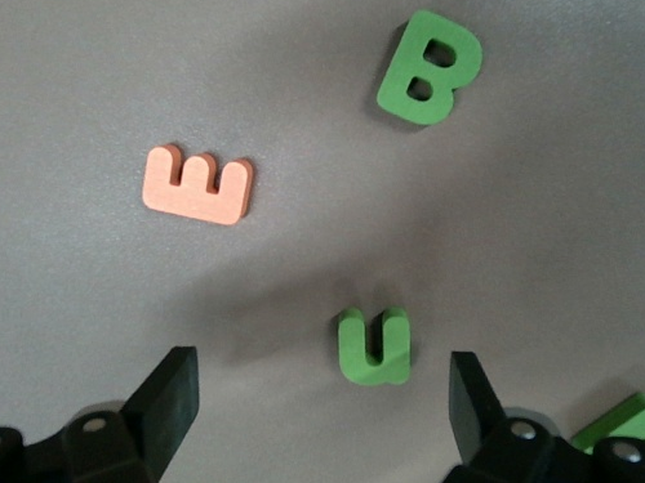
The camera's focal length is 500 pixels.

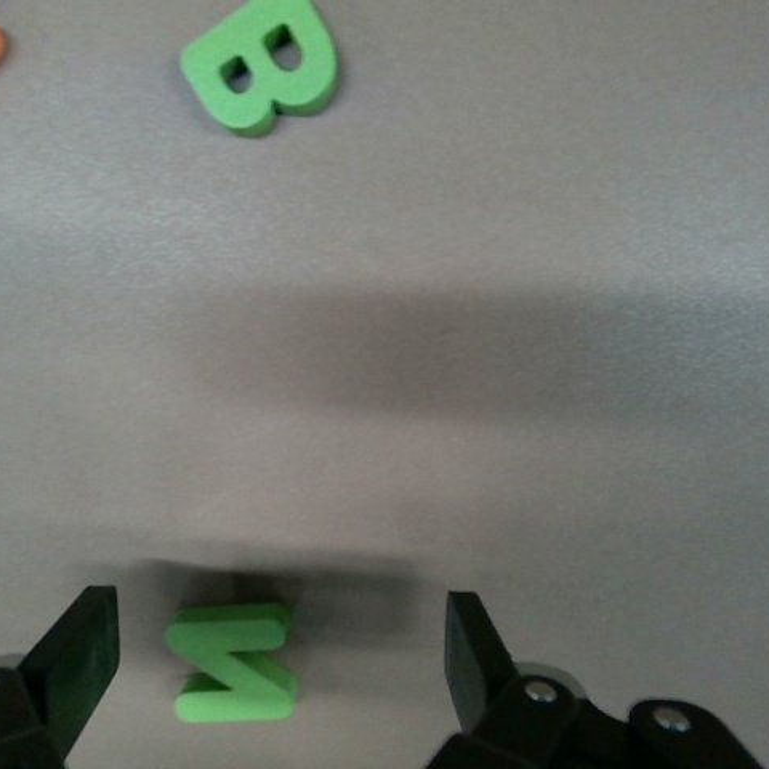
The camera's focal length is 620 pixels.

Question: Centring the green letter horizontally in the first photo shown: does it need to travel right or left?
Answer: left

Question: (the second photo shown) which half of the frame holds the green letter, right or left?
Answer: left

